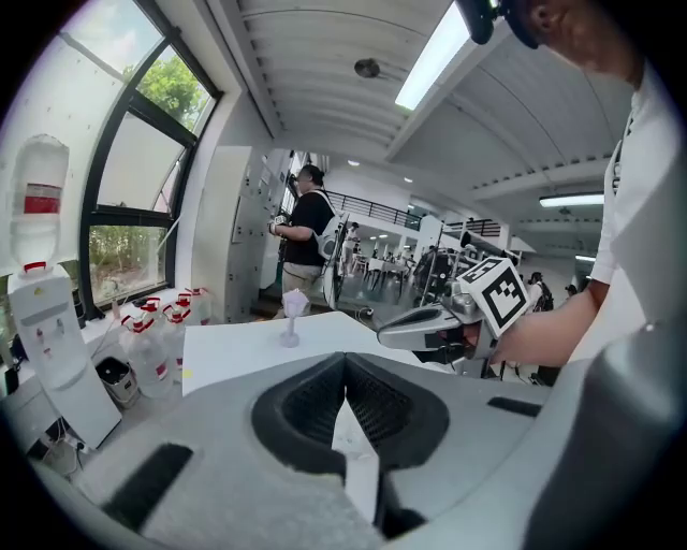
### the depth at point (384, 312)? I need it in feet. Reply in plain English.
Approximately 9.6 ft.

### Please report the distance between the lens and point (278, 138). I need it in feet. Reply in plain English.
Around 7.2 ft.

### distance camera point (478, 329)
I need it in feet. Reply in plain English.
It's about 0.5 ft away.

